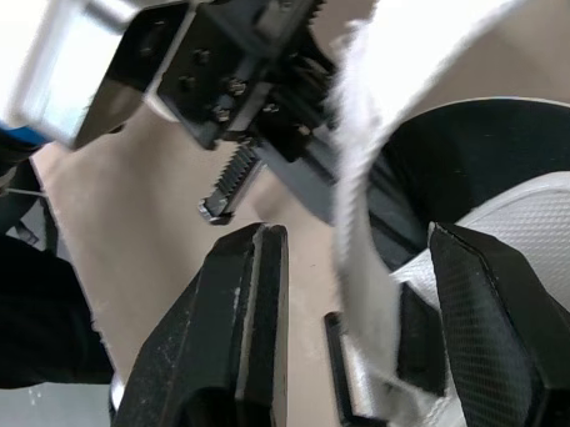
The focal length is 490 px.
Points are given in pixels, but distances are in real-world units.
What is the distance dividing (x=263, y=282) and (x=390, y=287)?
5.5cm

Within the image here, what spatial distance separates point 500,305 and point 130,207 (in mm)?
245

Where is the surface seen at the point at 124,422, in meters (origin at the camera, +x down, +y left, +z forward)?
(0.024, 0.019, 0.058)

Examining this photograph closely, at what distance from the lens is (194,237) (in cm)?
25.0

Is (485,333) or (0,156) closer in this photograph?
(485,333)

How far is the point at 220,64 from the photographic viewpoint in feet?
0.46

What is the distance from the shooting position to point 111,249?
287 mm

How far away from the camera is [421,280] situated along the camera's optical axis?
0.415 ft

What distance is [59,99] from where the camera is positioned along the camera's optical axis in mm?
113

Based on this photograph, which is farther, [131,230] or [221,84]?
[131,230]

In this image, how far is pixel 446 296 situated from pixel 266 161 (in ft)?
0.29

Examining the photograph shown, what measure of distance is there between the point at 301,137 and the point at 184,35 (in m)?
0.05

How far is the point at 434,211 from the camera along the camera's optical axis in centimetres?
17.0

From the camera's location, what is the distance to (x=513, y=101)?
0.16 meters

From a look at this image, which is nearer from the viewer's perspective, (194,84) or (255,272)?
(255,272)

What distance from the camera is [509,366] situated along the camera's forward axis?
6.4cm

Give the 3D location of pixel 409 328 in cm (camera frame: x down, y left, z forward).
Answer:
(2.7, -2.9, 11.3)

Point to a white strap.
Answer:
(409, 75)
